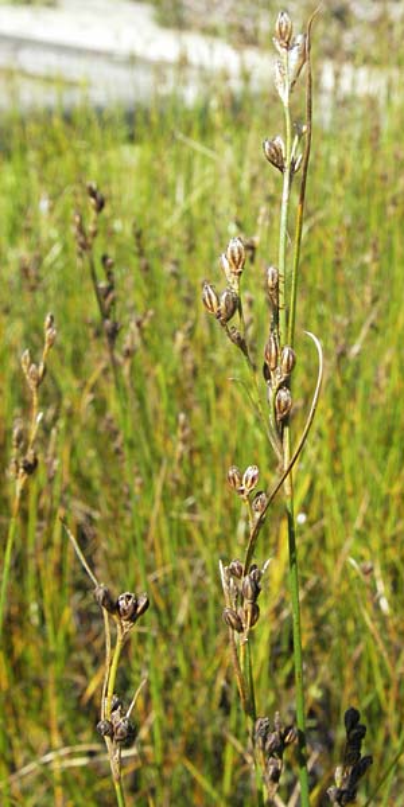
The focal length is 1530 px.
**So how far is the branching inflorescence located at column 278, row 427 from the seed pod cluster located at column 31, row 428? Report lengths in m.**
0.042 meters

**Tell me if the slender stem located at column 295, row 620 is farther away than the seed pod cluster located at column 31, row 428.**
no

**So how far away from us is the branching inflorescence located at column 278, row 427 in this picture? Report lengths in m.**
0.147 meters

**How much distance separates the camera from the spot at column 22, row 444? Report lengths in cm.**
18.2 centimeters

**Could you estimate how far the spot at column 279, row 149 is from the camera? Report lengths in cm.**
14.9 centimeters

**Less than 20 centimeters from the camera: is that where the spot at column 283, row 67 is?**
yes

